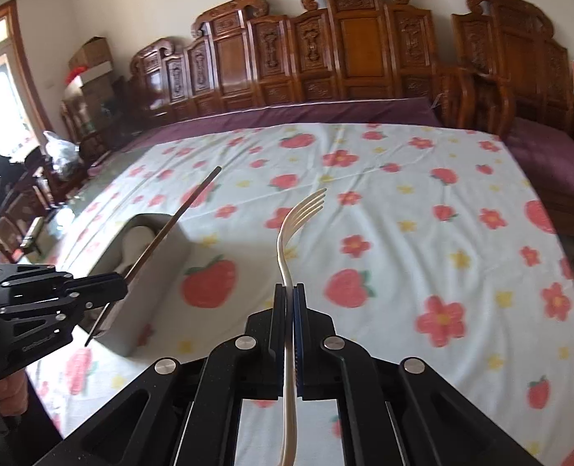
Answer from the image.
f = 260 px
Do you see a carved wooden sofa anywhere? Reply YES or NO.
YES

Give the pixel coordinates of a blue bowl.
not in the image

The point at column 441, row 41 nearer to the lens than the point at column 403, row 179? Reply YES or NO.
NO

